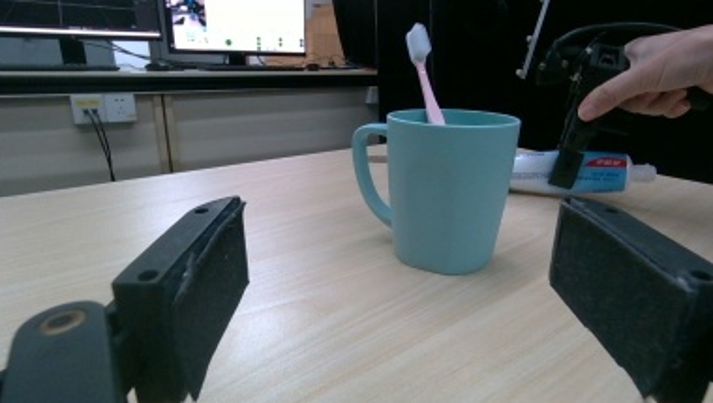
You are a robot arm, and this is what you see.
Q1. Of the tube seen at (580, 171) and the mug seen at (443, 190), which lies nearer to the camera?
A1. the mug

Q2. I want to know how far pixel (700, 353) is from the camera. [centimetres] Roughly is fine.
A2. around 6 centimetres

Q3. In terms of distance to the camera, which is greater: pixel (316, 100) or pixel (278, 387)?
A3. pixel (316, 100)

